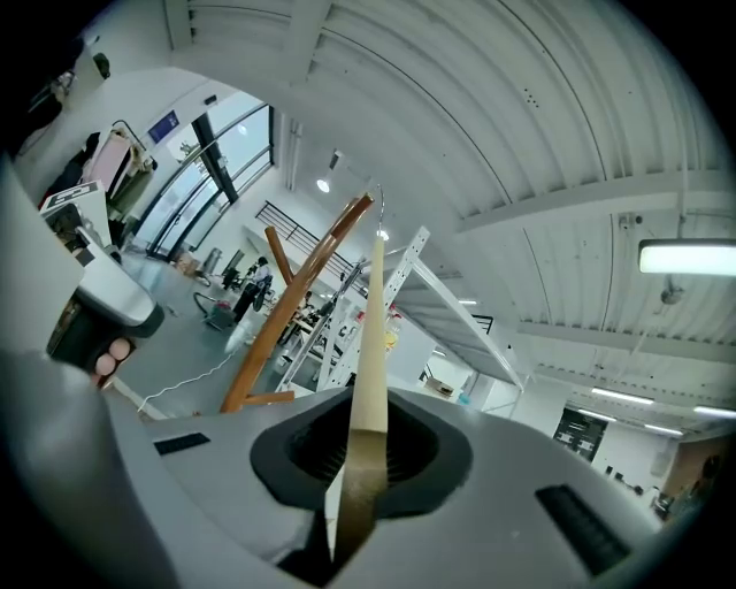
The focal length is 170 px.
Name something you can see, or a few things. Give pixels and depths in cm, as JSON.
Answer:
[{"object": "brown wooden coat rack", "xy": [293, 305], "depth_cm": 24.9}]

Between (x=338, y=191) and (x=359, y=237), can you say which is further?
(x=359, y=237)

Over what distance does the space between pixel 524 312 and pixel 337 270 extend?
5639mm

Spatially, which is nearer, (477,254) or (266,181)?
(477,254)

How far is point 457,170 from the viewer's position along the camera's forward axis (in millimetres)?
1027

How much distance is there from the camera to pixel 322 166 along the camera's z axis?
169.49 inches

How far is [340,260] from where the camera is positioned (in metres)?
6.484

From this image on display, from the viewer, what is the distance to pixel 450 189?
3.944 ft

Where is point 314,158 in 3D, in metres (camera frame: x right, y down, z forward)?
(-1.549, -4.034, 4.109)

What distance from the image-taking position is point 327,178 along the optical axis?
471.3 centimetres

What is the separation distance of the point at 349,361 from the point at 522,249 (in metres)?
1.745

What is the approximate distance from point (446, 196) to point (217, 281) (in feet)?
22.009

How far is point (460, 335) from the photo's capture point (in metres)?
1.048

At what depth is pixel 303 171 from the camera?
191.82 inches

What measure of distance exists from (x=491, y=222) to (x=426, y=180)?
629 mm

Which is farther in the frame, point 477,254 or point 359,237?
point 359,237

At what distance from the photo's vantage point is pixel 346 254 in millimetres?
6415

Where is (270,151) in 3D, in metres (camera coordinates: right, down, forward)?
(-3.042, -4.587, 4.051)
